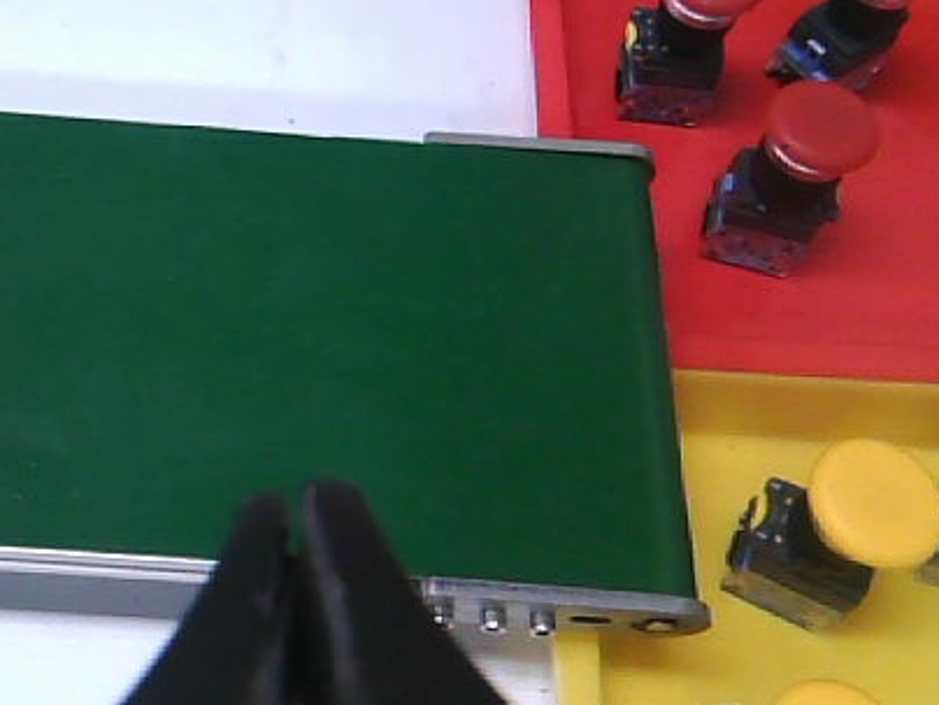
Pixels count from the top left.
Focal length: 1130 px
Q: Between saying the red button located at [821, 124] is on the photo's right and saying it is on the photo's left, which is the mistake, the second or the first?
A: The second.
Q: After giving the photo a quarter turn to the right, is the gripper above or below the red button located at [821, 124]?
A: Above.
